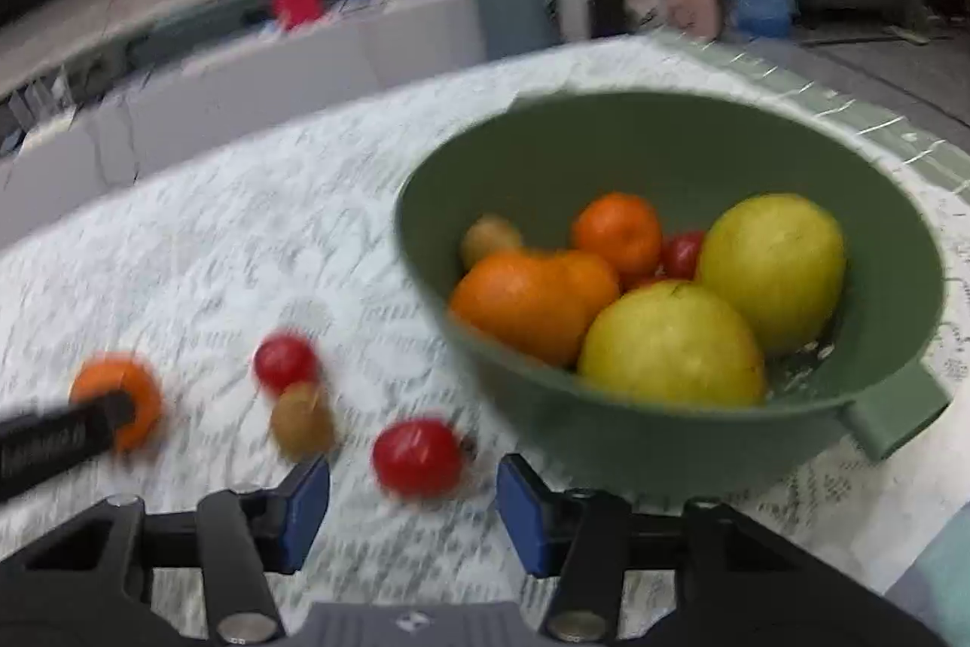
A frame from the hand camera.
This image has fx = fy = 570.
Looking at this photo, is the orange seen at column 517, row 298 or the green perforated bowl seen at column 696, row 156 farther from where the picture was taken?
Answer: The green perforated bowl
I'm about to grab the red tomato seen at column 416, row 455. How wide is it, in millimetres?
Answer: 31 millimetres
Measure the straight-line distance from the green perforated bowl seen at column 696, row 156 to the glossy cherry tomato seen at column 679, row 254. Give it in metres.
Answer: 0.053 metres
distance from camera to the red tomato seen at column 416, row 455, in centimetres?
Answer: 18.8 centimetres
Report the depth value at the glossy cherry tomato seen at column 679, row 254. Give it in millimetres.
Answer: 236 millimetres
